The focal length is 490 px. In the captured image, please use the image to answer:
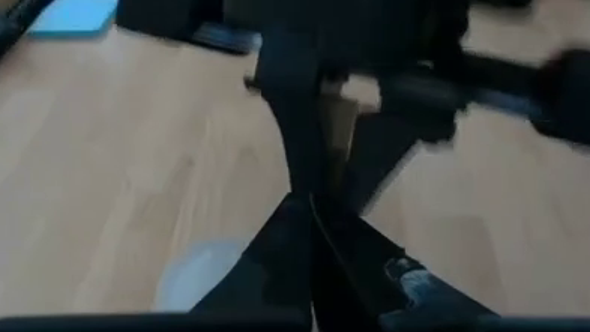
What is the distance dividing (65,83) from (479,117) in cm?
31.7

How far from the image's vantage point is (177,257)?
10.47 inches

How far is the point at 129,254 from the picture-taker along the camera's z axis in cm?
26.8

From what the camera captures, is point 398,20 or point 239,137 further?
point 239,137

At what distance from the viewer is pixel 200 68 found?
0.386 m

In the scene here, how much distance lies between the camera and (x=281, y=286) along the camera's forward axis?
6.6 cm

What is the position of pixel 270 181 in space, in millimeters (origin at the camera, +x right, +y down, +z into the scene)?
(-15, 9, 301)

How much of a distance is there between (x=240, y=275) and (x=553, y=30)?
41.0 centimetres

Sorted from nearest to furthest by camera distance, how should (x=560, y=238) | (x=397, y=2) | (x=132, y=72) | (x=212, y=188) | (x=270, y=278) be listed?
(x=270, y=278), (x=397, y=2), (x=560, y=238), (x=212, y=188), (x=132, y=72)

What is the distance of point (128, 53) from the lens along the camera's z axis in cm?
40.8

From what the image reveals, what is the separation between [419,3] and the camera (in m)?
0.103

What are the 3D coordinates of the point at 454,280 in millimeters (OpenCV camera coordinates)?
(79, 56, 251)

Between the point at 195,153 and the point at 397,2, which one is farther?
the point at 195,153

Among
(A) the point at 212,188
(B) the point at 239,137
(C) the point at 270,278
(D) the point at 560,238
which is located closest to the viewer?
(C) the point at 270,278

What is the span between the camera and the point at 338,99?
0.570 ft

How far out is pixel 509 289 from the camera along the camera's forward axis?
9.68 inches

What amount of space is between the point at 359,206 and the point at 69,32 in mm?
374

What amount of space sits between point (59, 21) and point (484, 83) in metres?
0.424

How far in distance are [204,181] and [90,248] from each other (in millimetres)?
77

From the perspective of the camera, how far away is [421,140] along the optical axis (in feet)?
0.502

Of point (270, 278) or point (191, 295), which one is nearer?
point (270, 278)

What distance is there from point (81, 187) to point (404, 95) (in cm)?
23.0

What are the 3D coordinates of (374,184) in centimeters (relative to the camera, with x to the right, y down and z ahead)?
(2.7, 0.6, 16.9)
